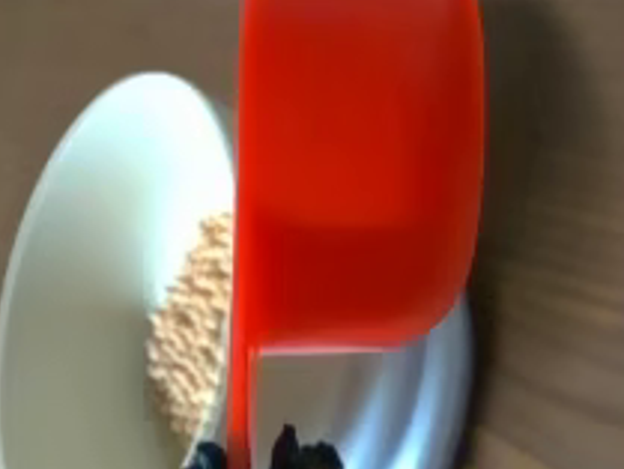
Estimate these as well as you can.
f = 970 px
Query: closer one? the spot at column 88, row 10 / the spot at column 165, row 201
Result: The spot at column 165, row 201.
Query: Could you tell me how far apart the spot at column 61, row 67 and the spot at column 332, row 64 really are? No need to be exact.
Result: 599 millimeters.
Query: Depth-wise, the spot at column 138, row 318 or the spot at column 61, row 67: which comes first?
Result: The spot at column 138, row 318.
